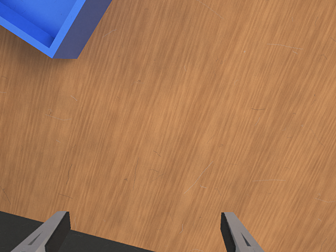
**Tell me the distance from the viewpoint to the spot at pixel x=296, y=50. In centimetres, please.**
25.0 centimetres

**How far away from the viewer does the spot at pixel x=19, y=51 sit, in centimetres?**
24.0 centimetres

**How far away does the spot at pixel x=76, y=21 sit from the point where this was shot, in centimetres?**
18.5 centimetres

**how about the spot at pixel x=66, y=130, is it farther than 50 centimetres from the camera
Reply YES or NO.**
NO

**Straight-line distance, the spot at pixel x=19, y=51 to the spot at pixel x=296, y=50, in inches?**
9.9 inches

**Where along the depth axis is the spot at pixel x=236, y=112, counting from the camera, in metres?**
0.262 metres

